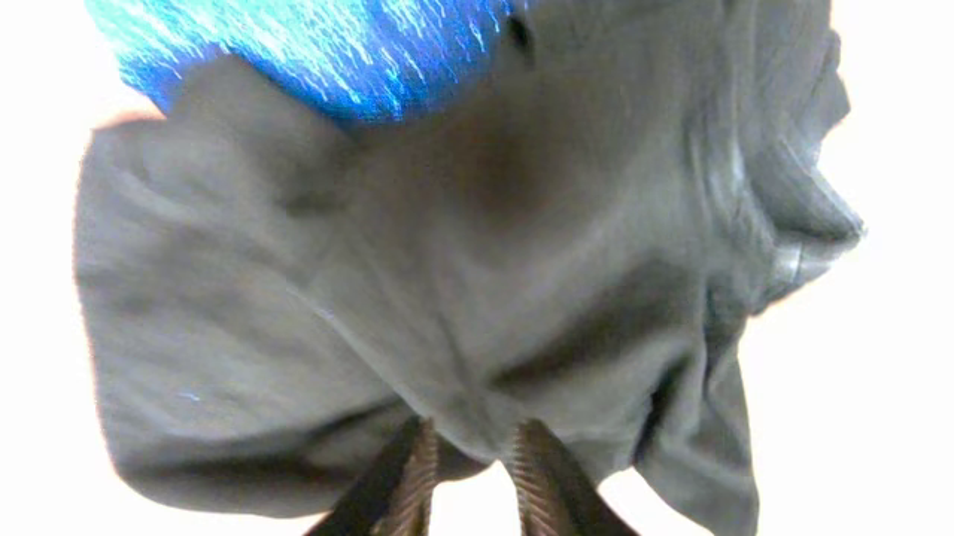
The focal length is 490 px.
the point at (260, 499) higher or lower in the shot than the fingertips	lower
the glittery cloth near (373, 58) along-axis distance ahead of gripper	9 centimetres
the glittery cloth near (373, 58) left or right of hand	left
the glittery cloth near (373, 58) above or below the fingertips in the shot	above
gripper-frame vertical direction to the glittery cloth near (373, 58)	up
